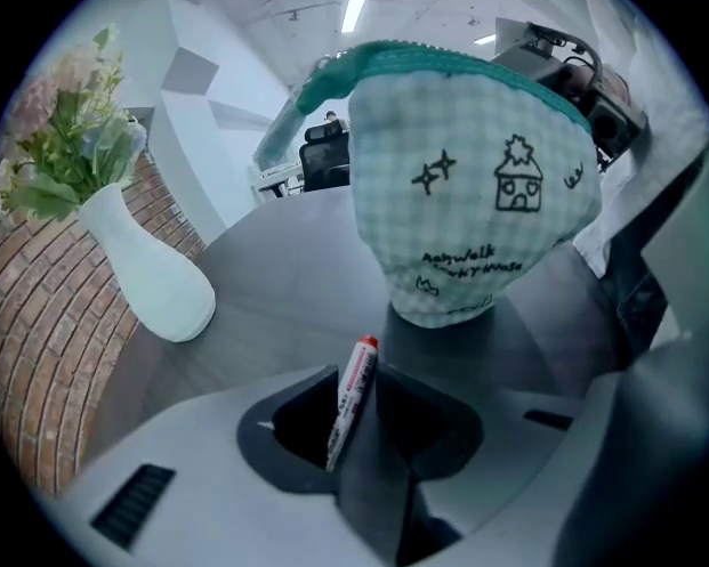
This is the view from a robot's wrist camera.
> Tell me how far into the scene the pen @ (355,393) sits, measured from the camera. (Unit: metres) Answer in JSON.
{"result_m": 0.100}
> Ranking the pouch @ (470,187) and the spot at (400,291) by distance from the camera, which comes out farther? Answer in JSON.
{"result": "spot at (400,291)"}
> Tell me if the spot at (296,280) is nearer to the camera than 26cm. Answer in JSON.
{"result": true}
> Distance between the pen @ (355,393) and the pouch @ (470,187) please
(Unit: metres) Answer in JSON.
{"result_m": 0.125}
